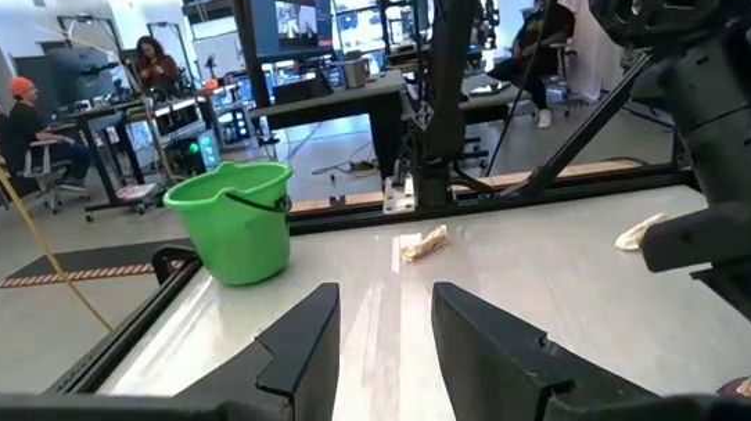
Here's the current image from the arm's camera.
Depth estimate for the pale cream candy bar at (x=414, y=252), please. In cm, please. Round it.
Depth: 58 cm.
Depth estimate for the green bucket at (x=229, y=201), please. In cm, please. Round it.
Depth: 52 cm.
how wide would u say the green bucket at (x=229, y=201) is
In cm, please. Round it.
The green bucket at (x=229, y=201): about 12 cm.
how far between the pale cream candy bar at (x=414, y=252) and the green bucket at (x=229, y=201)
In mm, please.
239 mm
